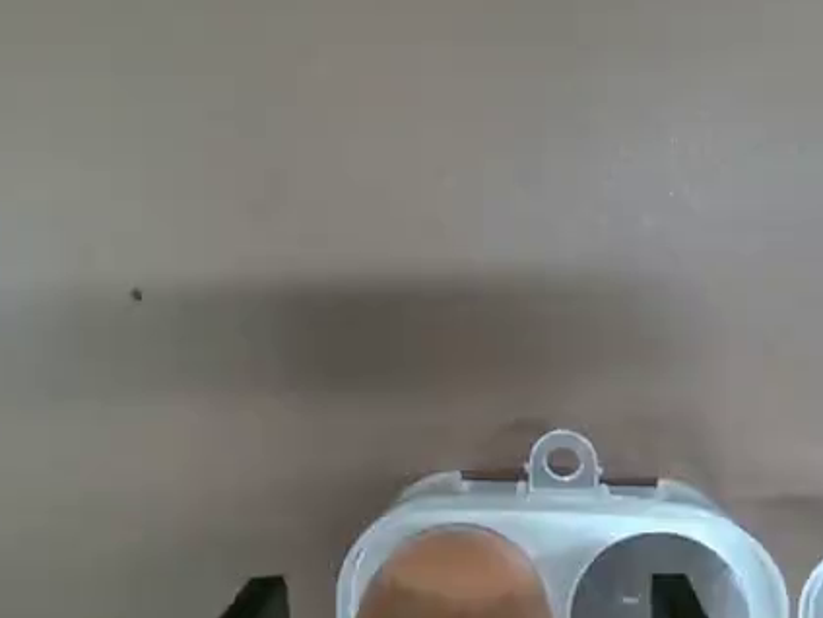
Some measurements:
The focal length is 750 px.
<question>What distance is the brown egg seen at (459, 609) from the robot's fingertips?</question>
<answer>Approximately 0.5 centimeters</answer>
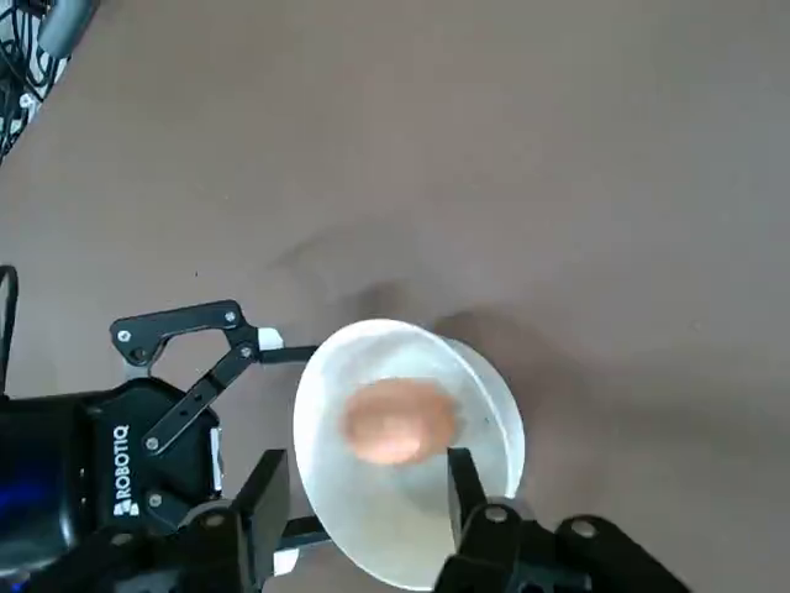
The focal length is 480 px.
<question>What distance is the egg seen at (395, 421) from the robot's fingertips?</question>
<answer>Approximately 6.0 centimeters</answer>
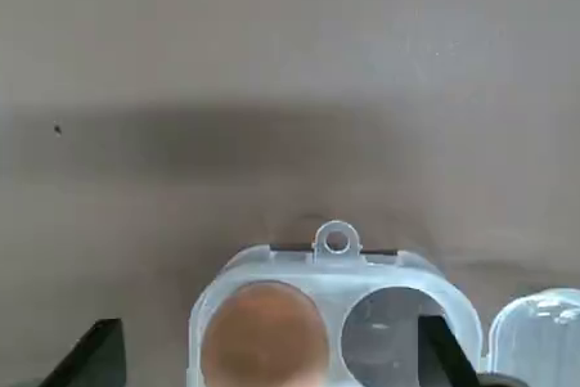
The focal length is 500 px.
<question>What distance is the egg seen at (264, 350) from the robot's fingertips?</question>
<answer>Approximately 1.1 centimeters</answer>
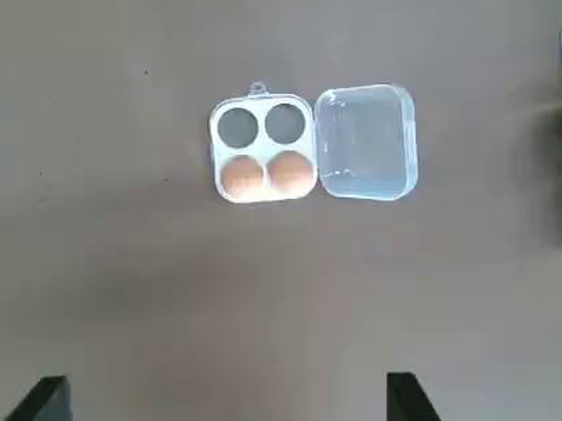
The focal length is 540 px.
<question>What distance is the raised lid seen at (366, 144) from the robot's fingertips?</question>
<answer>Approximately 38.6 centimeters</answer>
